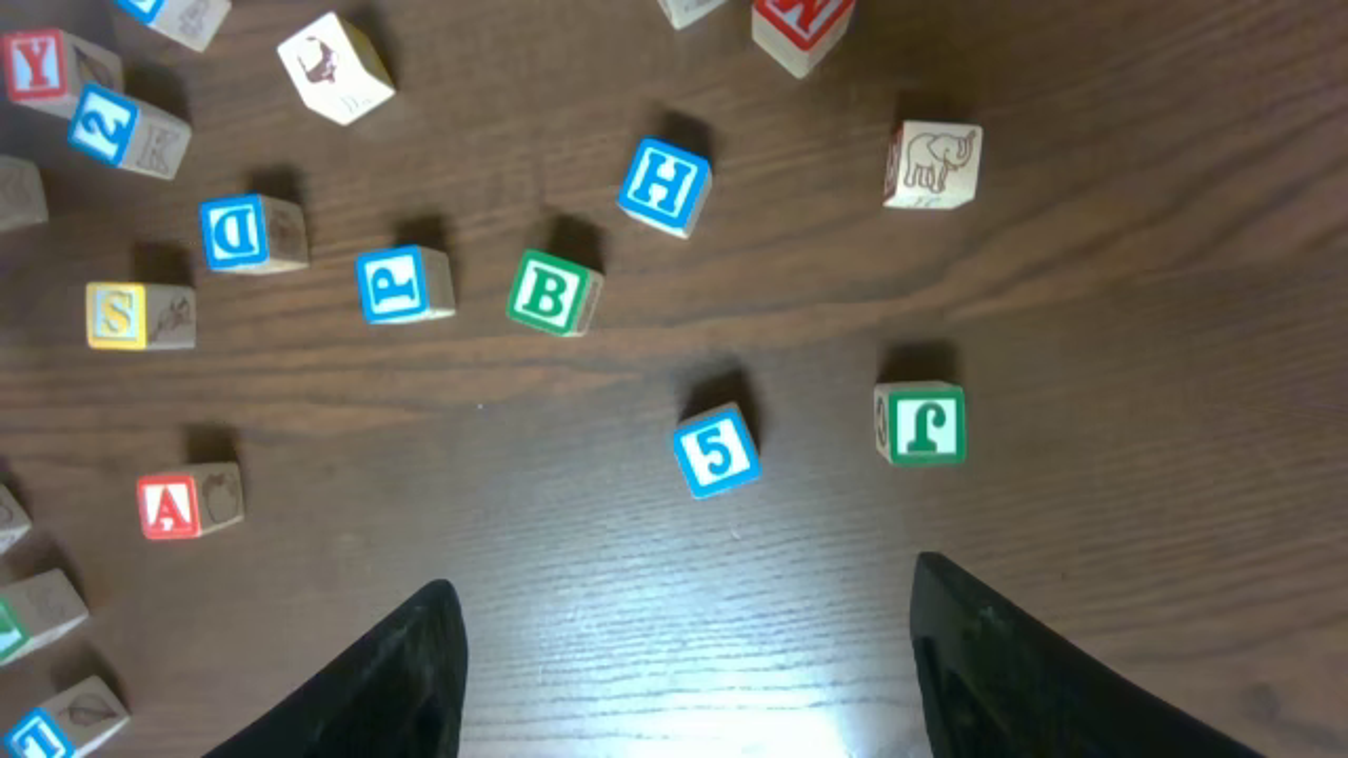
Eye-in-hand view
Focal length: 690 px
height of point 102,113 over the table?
1.2 inches.
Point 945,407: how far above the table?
1.2 inches.
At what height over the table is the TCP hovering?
8.7 inches.
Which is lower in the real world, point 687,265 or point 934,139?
Point 687,265.
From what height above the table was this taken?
12.3 inches.
